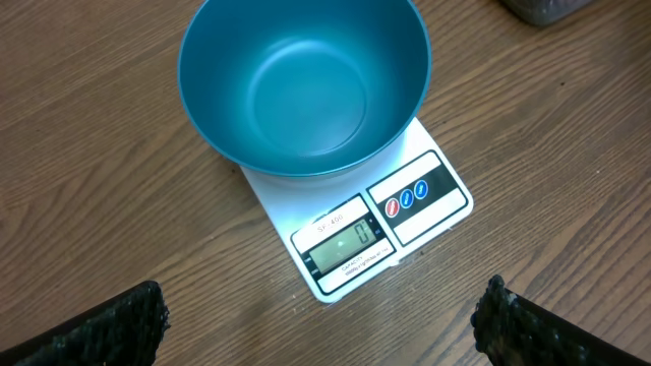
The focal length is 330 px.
**Which of pixel <543, 106> and pixel <329, 285> is the camera farther from?**
pixel <543, 106>

**Which of pixel <139, 155> and pixel <364, 205> is the camera farther from?**
pixel <139, 155>

**what depth is pixel <304, 129> at**
272 mm

**Please determine how far apart pixel <364, 205> and pixel <70, 243> are.**
262 mm

**What's the spatial distance between pixel <304, 129> and pixel <139, 155>?**
166 mm

